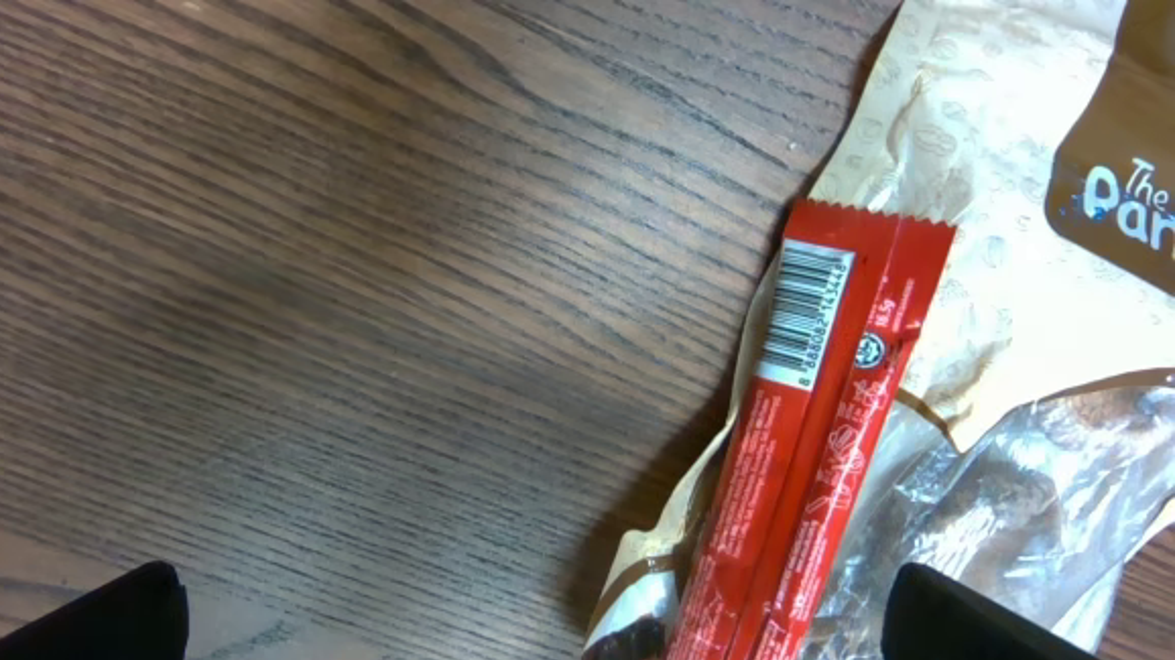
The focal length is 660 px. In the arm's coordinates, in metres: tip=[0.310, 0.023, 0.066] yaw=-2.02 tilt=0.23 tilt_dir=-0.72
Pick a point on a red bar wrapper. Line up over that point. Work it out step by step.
Red bar wrapper: pixel (860, 262)
Going straight down, the gripper lands at: (504, 430)
Error right in the image ≈ 0.078 m
Error up in the image ≈ 0.044 m
Image right, in the arm's axes = (cos(yaw), sin(yaw)) = (cos(-2.02), sin(-2.02)) = (-0.434, -0.901)
Image up, in the arm's axes = (-sin(yaw), cos(yaw)) = (0.901, -0.434)
Move = error right · image right + error up · image up = 0.078 · (-0.434, -0.901) + 0.044 · (0.901, -0.434) = (0.006, -0.089) m
New position = tip + move = (0.310, 0.023) + (0.006, -0.089) = (0.316, -0.066) m
Length of the move = √(0.006² + (-0.089)²) = 0.089 m
Lined up before moving (within 0.02 m)? 0.089 ≥ 0.02, so no
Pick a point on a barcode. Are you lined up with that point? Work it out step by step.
Barcode: pixel (816, 265)
Going straight down, the gripper lands at: (504, 430)
Error right in the image ≈ 0.070 m
Error up in the image ≈ 0.044 m
Image right, in the arm's axes = (cos(yaw), sin(yaw)) = (cos(-2.02), sin(-2.02)) = (-0.434, -0.901)
Image up, in the arm's axes = (-sin(yaw), cos(yaw)) = (0.901, -0.434)
Move = error right · image right + error up · image up = 0.070 · (-0.434, -0.901) + 0.044 · (0.901, -0.434) = (0.009, -0.082) m
New position = tip + move = (0.310, 0.023) + (0.009, -0.082) = (0.319, -0.059) m
Length of the move = √(0.009² + (-0.082)²) = 0.082 m
Lined up (within 0.02 m)? 0.082 ≥ 0.02, so no
